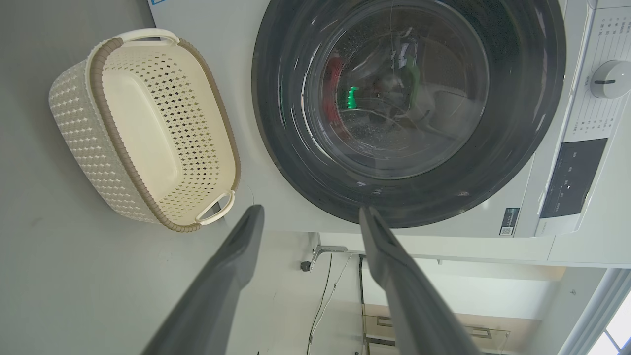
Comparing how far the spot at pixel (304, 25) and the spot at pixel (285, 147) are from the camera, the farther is the spot at pixel (285, 147).
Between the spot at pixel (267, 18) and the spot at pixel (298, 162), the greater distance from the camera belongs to the spot at pixel (298, 162).
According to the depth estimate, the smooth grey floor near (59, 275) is 32.4 cm from the camera.
